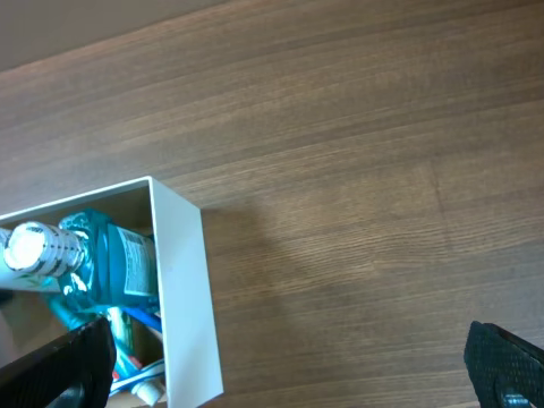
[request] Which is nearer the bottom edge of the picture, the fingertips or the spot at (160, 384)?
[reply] the spot at (160, 384)
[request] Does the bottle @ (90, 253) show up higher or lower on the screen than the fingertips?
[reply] higher
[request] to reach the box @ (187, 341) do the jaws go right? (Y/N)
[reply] N
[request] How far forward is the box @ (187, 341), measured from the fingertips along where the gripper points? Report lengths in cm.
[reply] approximately 14.8 centimetres
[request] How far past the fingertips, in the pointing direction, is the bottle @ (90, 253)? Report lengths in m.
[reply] approximately 0.146 metres
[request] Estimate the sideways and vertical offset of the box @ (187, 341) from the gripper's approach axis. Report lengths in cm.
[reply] 9.0 centimetres to the left, then 15.1 centimetres down
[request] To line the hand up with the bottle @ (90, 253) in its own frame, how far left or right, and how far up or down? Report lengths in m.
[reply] 0.147 metres to the left, then 0.068 metres down
